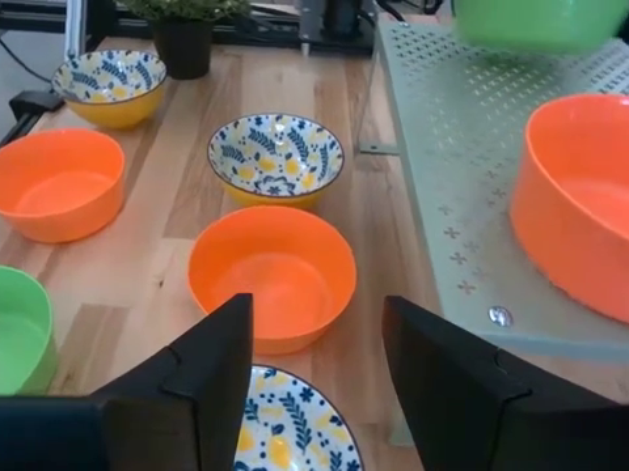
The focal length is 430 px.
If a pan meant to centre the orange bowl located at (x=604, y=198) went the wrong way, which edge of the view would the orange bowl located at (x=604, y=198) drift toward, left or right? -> right
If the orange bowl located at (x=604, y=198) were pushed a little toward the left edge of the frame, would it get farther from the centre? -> no
